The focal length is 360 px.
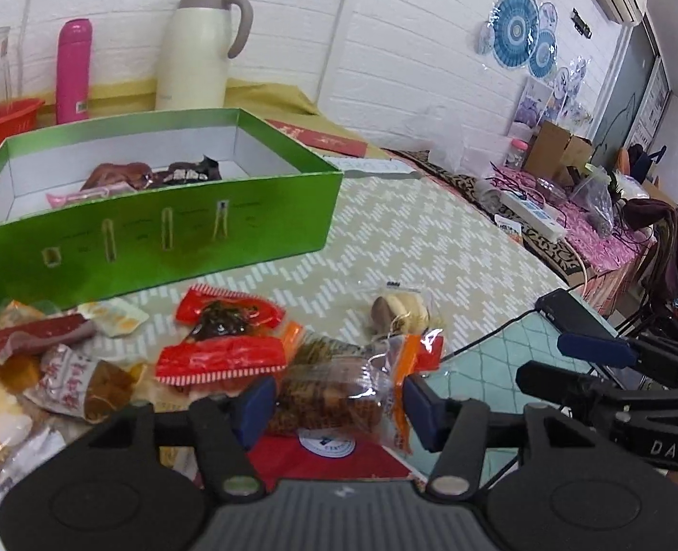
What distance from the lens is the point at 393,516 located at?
47mm

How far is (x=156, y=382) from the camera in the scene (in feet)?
0.498

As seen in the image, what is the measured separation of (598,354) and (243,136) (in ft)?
1.298

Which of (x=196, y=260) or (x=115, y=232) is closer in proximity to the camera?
(x=115, y=232)

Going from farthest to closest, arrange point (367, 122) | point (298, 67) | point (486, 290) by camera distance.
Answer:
point (367, 122), point (298, 67), point (486, 290)

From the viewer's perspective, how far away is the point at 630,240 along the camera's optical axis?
1.106m

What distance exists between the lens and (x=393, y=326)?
0.689 ft

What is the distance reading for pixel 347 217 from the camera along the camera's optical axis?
35.4cm

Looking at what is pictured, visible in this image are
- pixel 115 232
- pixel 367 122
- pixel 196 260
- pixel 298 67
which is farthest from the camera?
pixel 367 122

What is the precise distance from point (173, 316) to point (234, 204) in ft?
0.257

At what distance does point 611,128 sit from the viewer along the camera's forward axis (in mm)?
1732

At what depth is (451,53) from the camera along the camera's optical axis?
0.862 meters

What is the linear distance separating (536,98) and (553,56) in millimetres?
222

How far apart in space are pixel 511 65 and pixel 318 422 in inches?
52.49

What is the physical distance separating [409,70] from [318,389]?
945mm

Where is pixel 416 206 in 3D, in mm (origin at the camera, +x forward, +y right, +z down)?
(425, 94, -84)

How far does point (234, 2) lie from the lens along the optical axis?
0.440 m

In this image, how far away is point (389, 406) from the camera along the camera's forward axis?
135mm

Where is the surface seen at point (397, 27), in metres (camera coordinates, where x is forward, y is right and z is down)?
(0.736, 0.142, -0.629)

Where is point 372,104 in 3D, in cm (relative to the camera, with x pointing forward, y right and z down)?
(85.6, 8.4, -44.8)

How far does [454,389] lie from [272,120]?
56.0 centimetres

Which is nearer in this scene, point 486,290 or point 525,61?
point 486,290

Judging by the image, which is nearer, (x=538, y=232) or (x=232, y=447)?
(x=232, y=447)
